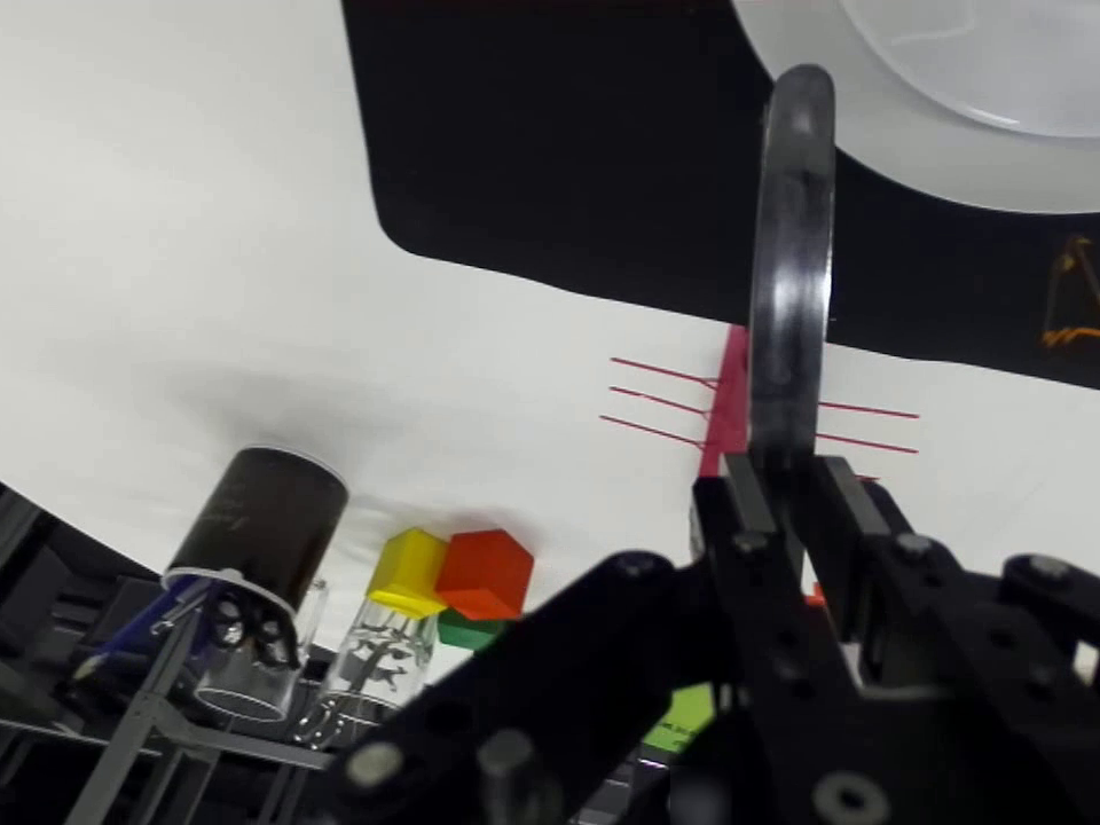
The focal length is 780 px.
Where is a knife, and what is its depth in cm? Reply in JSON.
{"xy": [792, 265], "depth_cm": 15.8}
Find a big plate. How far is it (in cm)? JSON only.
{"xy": [1012, 173], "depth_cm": 27.1}
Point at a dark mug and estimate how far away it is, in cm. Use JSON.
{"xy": [266, 516], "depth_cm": 52.9}
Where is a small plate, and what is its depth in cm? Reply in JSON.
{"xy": [999, 70], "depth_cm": 24.2}
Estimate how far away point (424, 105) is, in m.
0.317
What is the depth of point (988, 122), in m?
0.252
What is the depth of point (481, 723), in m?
0.090
